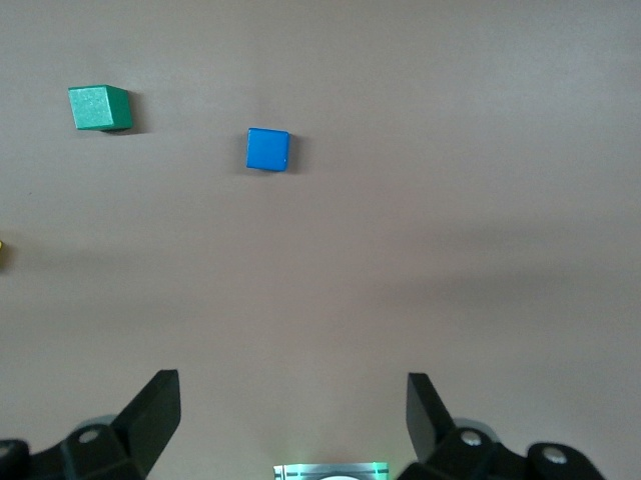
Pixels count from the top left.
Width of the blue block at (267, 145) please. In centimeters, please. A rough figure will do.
5cm
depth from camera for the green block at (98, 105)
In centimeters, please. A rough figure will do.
47cm
